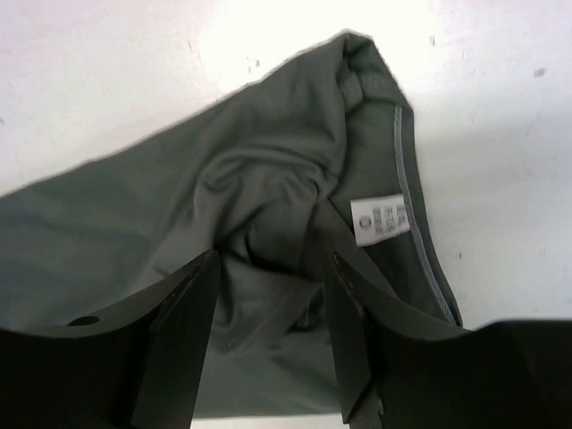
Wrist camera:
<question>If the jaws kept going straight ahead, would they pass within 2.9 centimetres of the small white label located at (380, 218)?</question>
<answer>No.</answer>
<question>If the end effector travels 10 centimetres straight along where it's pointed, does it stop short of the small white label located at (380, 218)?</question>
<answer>No.</answer>
